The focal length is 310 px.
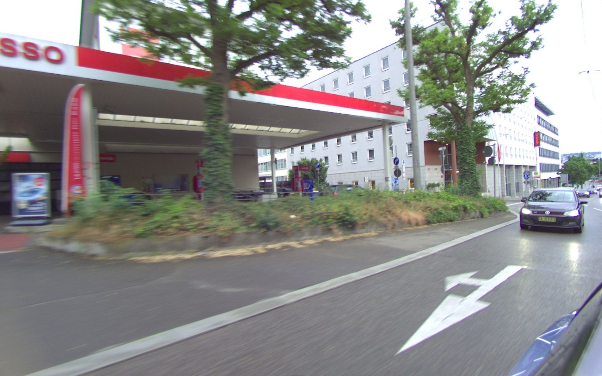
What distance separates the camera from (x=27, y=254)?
6.06 metres

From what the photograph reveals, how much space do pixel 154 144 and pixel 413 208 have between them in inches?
813

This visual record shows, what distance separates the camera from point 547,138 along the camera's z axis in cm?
7508

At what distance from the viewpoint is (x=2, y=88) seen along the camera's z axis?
1088 cm

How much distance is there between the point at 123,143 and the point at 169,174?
4021mm

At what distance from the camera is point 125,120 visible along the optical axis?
18.7m

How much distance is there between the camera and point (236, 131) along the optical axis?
22.7 m

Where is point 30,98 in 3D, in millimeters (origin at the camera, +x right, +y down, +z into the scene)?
(-10686, -3299, 12477)

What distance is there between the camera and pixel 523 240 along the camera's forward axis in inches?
335

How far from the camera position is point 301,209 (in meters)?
8.99

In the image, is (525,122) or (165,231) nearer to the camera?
(165,231)

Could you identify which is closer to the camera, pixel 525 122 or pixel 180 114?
pixel 180 114

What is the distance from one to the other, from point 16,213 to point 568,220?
17.1m

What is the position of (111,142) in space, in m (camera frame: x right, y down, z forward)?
(-13.67, -2.98, 22.90)

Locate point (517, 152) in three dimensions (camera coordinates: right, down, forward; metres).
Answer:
(37.14, -5.19, 52.41)

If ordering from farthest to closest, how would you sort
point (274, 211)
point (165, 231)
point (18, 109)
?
point (18, 109), point (274, 211), point (165, 231)

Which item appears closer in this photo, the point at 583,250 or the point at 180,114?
the point at 583,250

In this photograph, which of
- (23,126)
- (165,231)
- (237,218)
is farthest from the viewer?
(23,126)

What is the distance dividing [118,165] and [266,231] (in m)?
20.5

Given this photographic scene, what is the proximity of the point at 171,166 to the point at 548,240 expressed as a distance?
24489mm

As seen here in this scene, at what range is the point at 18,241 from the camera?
752cm

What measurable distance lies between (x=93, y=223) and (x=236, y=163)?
2316 centimetres

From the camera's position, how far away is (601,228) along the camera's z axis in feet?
35.0
